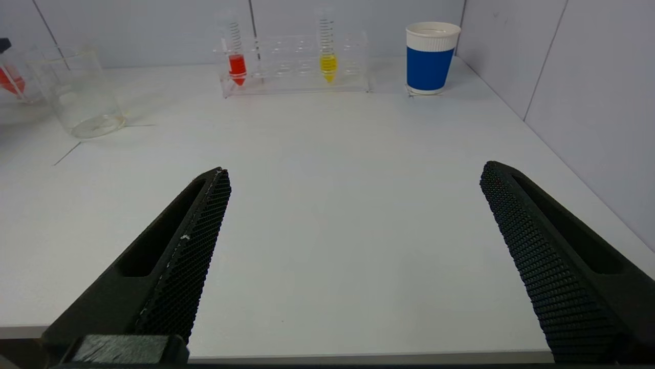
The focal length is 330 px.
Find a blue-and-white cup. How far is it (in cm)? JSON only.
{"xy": [433, 36], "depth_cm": 45.4}
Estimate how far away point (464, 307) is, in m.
0.233
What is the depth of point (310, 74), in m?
0.552
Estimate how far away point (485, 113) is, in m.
0.464
